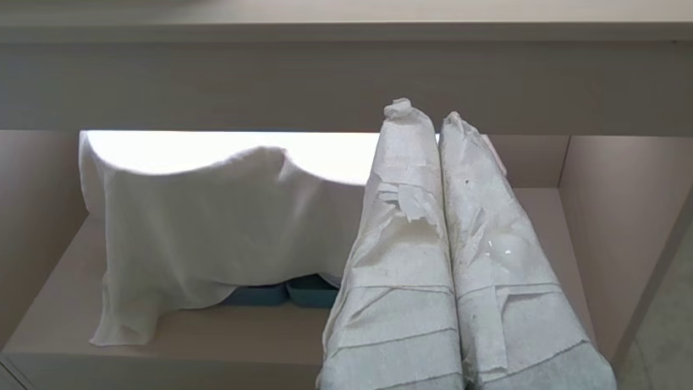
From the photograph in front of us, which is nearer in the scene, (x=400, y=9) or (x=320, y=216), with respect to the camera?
(x=400, y=9)

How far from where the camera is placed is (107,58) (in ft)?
1.398

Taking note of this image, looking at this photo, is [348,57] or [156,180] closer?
[348,57]

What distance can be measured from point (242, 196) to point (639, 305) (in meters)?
0.477

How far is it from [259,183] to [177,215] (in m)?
0.115

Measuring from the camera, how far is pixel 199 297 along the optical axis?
0.791 metres

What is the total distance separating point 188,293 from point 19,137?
13.00 inches

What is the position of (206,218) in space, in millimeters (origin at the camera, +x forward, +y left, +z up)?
(704, 174, -29)

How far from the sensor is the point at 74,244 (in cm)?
92.9

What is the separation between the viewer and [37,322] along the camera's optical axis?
0.830m

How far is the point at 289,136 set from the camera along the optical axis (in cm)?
66.7

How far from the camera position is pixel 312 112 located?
0.445 m

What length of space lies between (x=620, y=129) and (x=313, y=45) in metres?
0.254

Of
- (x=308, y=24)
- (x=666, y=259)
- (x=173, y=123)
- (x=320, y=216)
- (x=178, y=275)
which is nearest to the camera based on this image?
(x=308, y=24)

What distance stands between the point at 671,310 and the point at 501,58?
106.6 cm

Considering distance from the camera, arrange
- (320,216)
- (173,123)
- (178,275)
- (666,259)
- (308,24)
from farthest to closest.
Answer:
(178,275), (320,216), (666,259), (173,123), (308,24)

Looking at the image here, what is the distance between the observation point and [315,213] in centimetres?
66.3

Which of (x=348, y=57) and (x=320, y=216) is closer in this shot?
(x=348, y=57)

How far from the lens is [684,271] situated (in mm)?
1237

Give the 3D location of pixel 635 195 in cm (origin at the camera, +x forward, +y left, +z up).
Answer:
(58.6, -32.1, -0.1)

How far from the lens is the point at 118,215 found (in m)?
0.719

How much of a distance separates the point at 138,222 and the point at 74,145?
0.993 feet

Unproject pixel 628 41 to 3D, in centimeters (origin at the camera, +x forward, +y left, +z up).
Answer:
(36.6, -19.8, 10.9)
